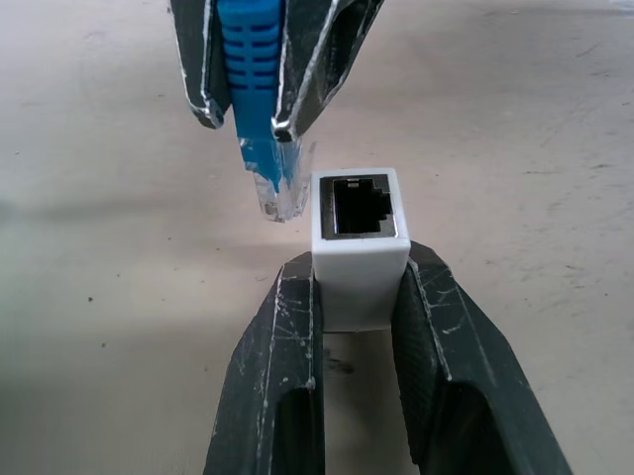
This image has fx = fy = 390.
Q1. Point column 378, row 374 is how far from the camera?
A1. 8.1 centimeters

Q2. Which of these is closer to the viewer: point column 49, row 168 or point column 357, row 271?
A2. point column 357, row 271

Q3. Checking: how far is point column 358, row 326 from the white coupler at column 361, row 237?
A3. 2.6 centimeters

